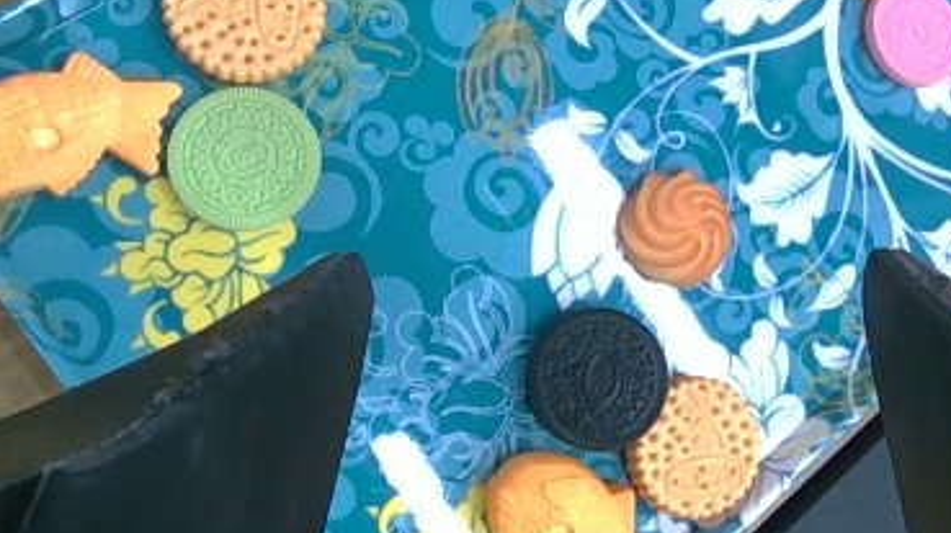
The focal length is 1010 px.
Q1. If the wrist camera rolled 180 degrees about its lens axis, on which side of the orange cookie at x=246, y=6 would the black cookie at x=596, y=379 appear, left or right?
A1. left

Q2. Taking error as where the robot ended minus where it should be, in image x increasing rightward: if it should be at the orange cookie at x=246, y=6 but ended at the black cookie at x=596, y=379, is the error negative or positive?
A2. positive

